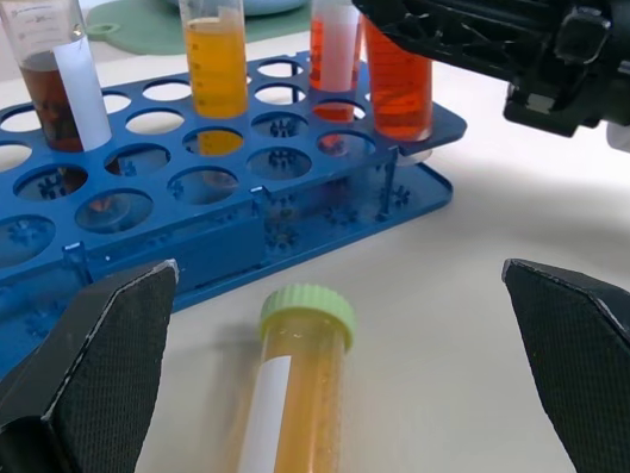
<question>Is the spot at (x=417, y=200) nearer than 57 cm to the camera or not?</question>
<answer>Yes</answer>
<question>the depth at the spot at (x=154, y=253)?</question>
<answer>17 cm</answer>
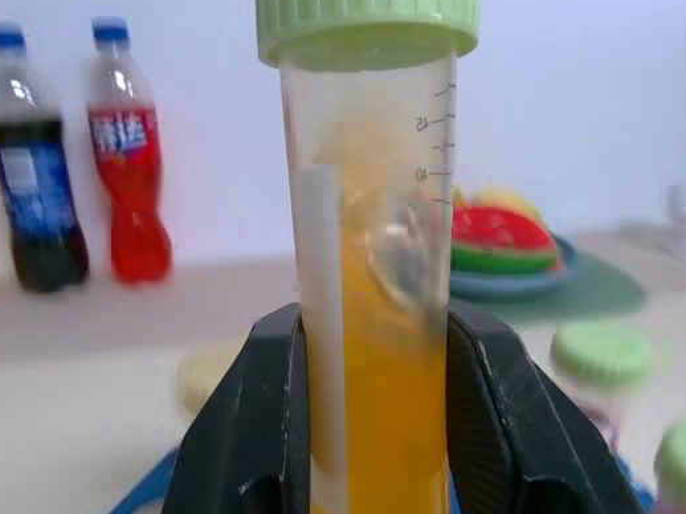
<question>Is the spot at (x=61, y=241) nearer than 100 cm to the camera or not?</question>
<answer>Yes</answer>
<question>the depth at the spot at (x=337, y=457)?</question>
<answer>9 cm</answer>
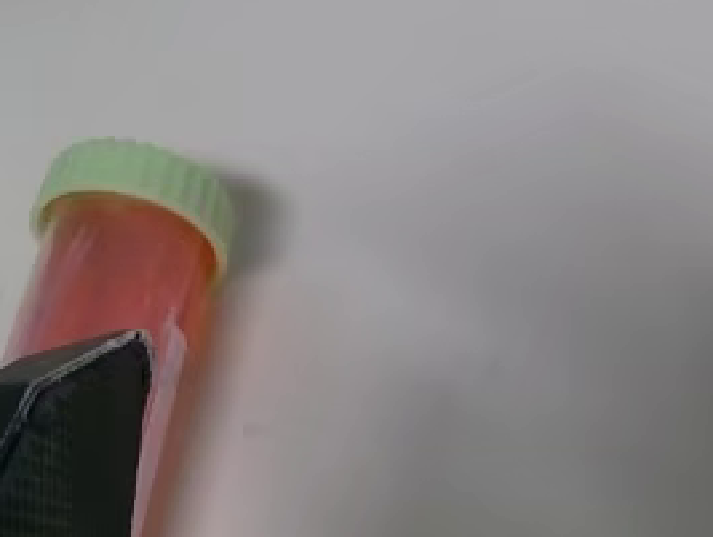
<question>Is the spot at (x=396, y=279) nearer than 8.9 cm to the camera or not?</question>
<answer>No</answer>
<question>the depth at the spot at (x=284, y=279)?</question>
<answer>20 cm</answer>
